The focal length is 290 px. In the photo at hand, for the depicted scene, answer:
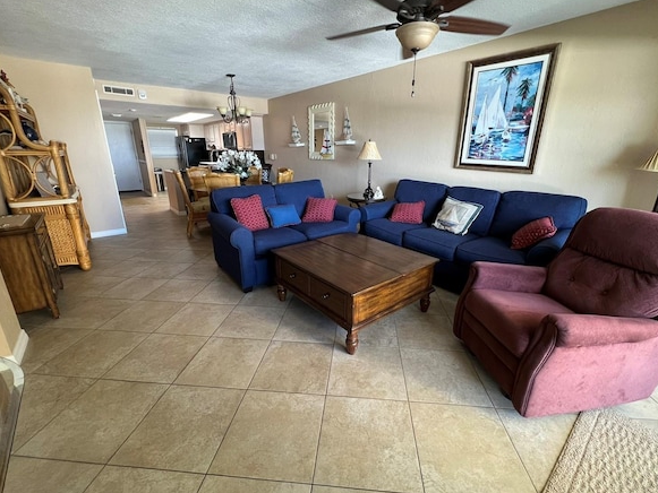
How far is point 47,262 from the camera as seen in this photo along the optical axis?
7.82 feet

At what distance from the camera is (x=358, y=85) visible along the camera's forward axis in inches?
169

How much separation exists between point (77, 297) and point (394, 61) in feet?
14.1

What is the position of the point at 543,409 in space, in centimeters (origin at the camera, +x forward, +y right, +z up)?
(141, 106, -80)

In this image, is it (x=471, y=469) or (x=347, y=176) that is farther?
(x=347, y=176)

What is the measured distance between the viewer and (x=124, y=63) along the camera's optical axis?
3.69 metres

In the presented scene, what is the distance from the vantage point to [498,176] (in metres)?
3.09

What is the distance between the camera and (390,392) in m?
1.66

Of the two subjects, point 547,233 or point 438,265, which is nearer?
point 547,233

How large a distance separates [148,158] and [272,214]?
6706 millimetres

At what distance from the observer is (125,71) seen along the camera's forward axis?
4056 millimetres

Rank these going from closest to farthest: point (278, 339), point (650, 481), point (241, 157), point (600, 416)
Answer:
1. point (650, 481)
2. point (600, 416)
3. point (278, 339)
4. point (241, 157)

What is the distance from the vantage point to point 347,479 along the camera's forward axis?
4.05 ft

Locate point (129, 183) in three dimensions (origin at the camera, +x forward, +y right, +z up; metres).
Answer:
(9.23, -6.18, 1.98)

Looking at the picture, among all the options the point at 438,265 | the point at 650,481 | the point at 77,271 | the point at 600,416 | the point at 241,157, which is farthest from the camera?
the point at 241,157

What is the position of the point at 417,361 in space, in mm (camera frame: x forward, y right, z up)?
(1904, 584, -748)

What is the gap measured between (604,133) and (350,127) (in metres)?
3.12

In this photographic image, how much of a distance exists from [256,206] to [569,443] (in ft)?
9.57

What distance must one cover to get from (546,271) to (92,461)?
2.66 meters

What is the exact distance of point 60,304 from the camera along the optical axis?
102 inches

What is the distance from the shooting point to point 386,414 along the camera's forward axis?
5.00ft

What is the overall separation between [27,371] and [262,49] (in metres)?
3.40

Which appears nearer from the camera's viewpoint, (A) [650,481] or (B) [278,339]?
(A) [650,481]
